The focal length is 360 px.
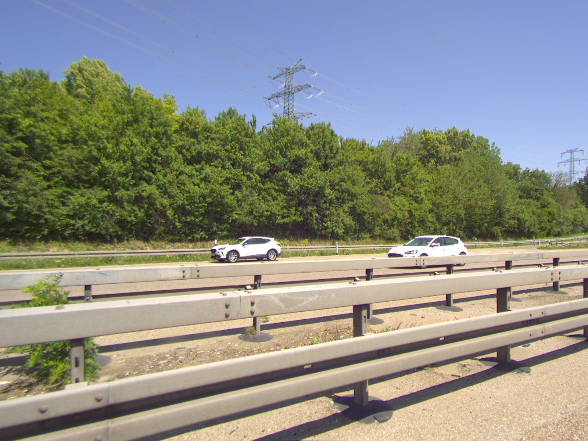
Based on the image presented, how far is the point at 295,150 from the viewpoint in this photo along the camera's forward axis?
110 feet

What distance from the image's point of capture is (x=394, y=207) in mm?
42073

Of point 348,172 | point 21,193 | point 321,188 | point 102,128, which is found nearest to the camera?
point 21,193

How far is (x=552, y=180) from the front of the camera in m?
78.2

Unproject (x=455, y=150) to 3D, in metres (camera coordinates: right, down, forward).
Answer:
(27.72, -11.49, 61.50)

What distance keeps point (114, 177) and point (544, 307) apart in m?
24.2

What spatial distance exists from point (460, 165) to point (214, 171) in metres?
41.6

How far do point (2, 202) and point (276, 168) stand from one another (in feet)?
68.8

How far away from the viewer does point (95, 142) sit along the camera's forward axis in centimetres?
2414

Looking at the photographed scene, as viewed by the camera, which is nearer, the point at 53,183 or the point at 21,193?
the point at 21,193

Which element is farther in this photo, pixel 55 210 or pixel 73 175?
pixel 73 175

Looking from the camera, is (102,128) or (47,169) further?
(102,128)

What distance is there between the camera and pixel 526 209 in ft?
223

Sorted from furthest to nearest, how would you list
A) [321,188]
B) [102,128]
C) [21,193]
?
1. [321,188]
2. [102,128]
3. [21,193]

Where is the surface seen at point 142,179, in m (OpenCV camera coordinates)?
(-10.72, -2.76, 25.98)

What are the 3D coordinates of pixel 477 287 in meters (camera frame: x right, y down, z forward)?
(1.83, 0.64, 3.55)

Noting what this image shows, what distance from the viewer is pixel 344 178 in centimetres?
4011

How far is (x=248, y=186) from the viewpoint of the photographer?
31.2 metres

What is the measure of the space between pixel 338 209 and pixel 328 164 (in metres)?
4.58

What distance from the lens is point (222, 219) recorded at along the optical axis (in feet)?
98.3

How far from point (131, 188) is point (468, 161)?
4953cm

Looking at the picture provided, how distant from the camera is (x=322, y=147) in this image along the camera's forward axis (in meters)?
38.1

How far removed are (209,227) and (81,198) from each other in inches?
355
